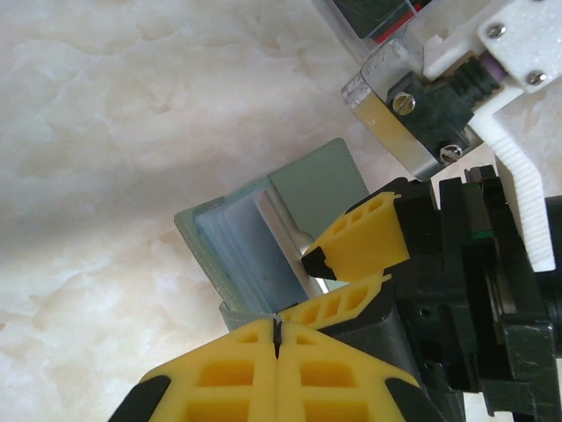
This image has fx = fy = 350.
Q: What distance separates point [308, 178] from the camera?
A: Approximately 22.9 cm.
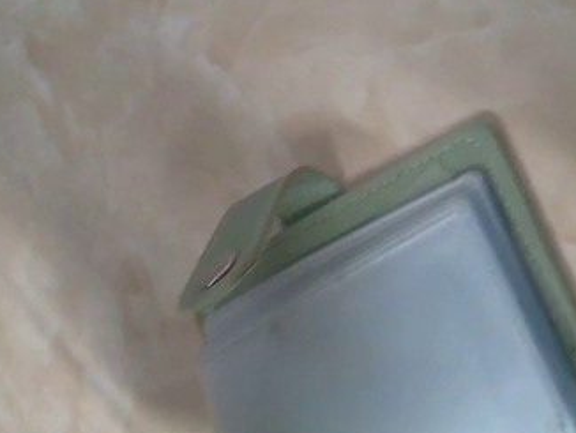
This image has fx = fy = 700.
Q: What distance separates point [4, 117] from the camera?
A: Approximately 27.5 cm.
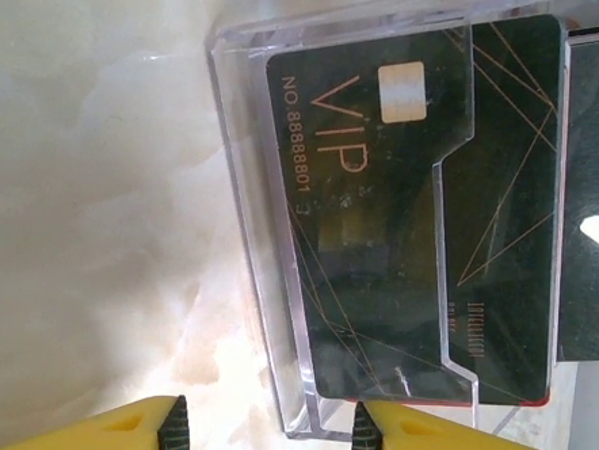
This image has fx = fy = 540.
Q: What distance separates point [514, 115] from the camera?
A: Approximately 10.1 cm.
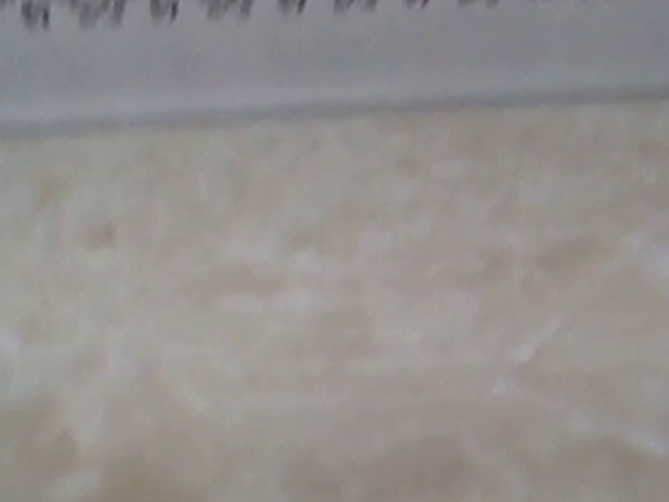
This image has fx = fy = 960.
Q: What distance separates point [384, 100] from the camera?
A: Approximately 49.4 cm.
